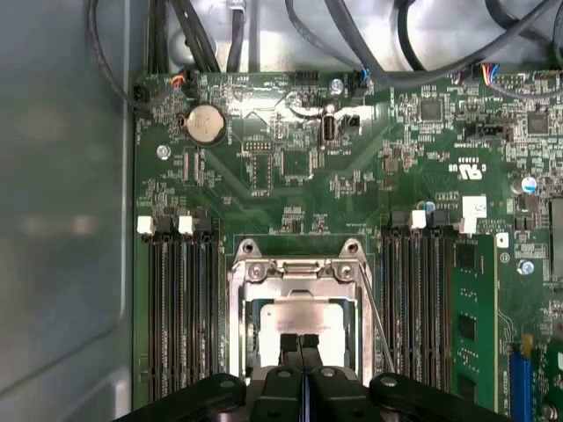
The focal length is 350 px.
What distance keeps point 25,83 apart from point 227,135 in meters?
0.094

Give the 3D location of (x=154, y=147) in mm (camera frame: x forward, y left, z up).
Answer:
(190, 68, 37)

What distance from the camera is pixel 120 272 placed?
180mm

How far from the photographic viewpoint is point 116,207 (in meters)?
0.176

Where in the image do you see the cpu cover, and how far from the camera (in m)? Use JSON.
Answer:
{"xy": [299, 272], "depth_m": 0.181}

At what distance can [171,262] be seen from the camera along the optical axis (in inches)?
7.25

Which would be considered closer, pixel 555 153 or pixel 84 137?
pixel 84 137

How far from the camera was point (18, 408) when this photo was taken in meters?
0.111

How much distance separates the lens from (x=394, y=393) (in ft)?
0.331

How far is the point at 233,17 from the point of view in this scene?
207 mm

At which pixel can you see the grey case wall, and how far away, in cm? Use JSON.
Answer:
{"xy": [62, 220], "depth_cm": 13.3}

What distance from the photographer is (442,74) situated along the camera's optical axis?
0.593 ft

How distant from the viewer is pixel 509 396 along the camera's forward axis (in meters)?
0.183

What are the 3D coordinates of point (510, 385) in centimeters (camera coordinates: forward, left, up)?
(18.3, -12.3, -9.1)

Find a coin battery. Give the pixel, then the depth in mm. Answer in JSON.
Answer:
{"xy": [204, 124], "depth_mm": 184}

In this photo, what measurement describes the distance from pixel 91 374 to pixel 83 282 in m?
0.041

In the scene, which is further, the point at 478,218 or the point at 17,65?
the point at 478,218

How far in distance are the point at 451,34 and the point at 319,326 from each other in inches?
7.27

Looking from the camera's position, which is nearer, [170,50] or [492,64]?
[492,64]

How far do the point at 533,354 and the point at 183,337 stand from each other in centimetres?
17.7
